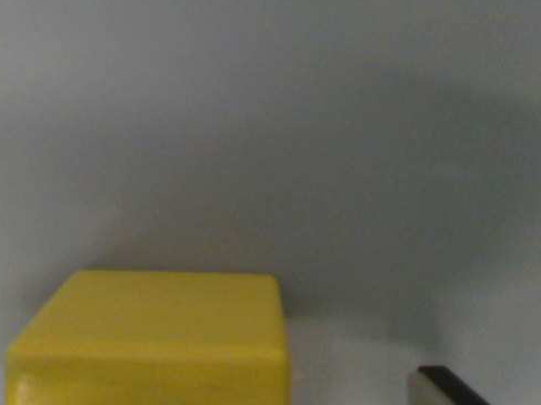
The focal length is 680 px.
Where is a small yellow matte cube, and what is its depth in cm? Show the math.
Pixel: (120, 337)
Edges: (18, 337), (286, 337)
Size in the image = 286 − 18 = 268 px
Actual size ≈ 4.6 cm
Distance = focal length × actual size ÷ size in the image = 680 × 4.6 ÷ 268 = 11.7 cm
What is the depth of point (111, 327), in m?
0.122
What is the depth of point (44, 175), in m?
0.150
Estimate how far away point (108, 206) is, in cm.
15.0
